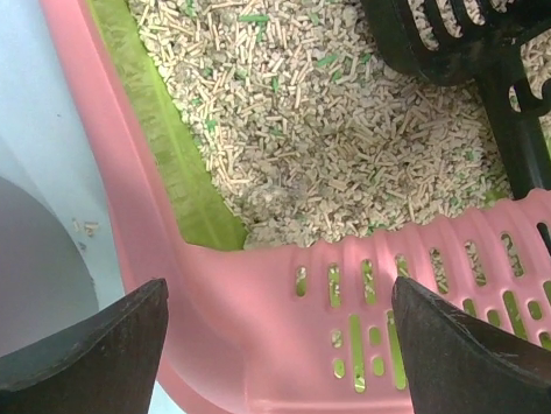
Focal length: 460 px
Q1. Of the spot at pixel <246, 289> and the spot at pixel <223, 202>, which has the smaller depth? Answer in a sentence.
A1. For the spot at pixel <246, 289> versus the spot at pixel <223, 202>, closer to the camera is the spot at pixel <246, 289>.

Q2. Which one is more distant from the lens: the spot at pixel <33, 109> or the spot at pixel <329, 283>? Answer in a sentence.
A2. Of the spot at pixel <33, 109> and the spot at pixel <329, 283>, the more distant from the viewpoint is the spot at pixel <33, 109>.

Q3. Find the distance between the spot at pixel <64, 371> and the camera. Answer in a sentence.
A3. The range from the camera to the spot at pixel <64, 371> is 7.9 centimeters.

